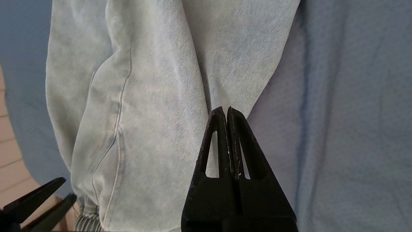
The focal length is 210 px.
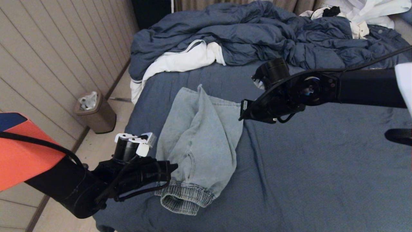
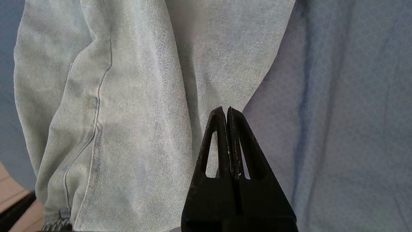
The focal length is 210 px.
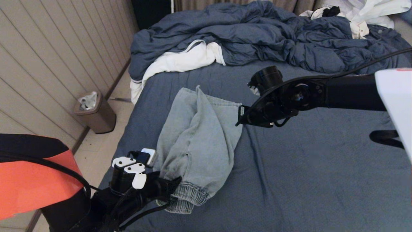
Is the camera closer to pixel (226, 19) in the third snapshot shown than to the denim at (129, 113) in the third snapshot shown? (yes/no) Yes
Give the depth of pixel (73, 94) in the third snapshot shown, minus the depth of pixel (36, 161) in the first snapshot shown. -17.2 centimeters
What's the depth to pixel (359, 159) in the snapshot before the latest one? 20.5 centimeters
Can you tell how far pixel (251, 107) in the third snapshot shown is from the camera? 22.4 centimeters
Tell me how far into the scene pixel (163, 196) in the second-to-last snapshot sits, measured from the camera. 23.2 centimeters
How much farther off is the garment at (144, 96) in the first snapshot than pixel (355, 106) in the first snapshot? 5.5 centimeters
